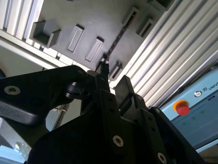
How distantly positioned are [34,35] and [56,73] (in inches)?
8.22

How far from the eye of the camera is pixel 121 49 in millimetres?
294

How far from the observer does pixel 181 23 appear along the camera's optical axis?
0.273 m

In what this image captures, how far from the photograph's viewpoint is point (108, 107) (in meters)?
0.082

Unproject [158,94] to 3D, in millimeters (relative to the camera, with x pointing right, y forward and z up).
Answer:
(133, 360, -34)

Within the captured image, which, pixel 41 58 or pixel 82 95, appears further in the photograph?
pixel 41 58

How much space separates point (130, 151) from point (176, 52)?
0.291m

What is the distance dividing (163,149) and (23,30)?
334mm

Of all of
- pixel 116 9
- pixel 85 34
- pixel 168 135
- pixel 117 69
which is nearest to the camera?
pixel 168 135

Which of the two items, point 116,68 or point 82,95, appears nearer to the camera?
point 82,95

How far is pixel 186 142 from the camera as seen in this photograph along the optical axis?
89 mm

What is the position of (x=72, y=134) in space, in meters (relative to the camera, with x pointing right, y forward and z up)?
(-0.017, 0.064, -0.025)

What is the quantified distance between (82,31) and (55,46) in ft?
0.236

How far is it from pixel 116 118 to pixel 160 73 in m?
0.282

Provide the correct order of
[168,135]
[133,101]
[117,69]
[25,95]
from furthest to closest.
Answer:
[117,69]
[133,101]
[168,135]
[25,95]

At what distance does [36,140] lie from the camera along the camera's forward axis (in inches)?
2.40

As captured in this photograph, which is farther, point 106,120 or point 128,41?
point 128,41

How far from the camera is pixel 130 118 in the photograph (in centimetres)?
10.5

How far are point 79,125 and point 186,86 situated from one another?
0.340 m

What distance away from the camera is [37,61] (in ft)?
1.047

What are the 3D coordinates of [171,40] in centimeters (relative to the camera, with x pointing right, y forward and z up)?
(13.6, 29.0, 8.8)

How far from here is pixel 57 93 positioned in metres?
0.090

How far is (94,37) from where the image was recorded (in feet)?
0.922
